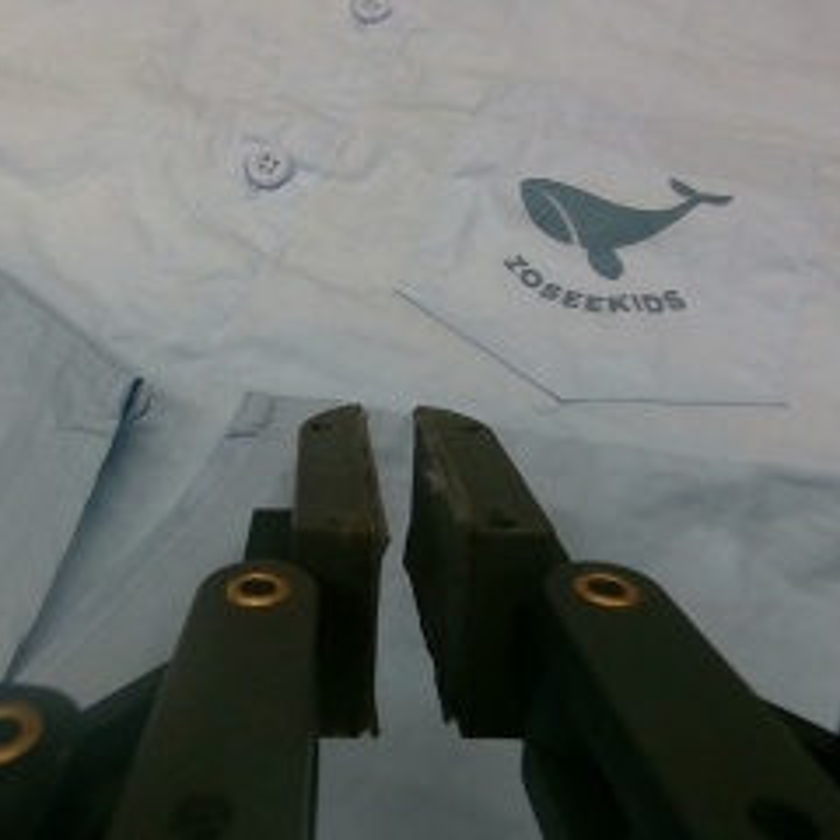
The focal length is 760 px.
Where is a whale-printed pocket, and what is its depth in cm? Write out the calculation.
Pixel: (617, 246)
Opposite edges: (435, 215), (800, 300)
Size in pixels = sqrt((800 - 435)^2 + (300 - 215)^2) = 375 px
True size ≈ 8.6 cm
Depth = focal length * true size / size in pixels = 760 * 8.6 / 375 = 17.4 cm
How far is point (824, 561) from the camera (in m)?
0.126
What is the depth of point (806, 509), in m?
0.132
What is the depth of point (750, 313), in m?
0.171
